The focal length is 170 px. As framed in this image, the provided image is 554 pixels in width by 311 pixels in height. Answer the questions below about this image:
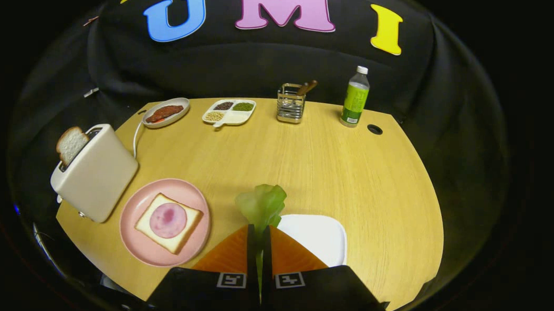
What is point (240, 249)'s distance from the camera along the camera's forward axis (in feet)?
0.319

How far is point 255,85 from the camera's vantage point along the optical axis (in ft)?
2.118

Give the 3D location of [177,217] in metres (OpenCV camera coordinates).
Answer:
(-0.166, 0.121, 0.237)

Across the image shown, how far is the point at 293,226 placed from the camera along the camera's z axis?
0.881 feet

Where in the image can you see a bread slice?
(71, 144)

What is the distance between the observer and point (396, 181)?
1.113 ft

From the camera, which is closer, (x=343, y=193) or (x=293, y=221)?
(x=293, y=221)

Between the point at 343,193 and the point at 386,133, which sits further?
the point at 386,133

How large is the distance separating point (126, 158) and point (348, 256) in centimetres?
52.1

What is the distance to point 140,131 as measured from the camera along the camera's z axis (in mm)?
495

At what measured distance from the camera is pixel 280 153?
40.7 centimetres

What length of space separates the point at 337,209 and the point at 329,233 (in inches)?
2.32

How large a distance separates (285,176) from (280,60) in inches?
19.89

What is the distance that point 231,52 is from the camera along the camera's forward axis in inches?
20.98

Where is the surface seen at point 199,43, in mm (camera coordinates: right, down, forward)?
(-289, -514, 490)

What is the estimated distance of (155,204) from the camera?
24.9 centimetres

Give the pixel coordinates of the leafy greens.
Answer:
[262,204]

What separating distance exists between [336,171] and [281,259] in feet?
1.011

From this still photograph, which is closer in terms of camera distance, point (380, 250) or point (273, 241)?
point (273, 241)

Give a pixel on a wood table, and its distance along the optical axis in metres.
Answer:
(330, 173), 0.362 metres
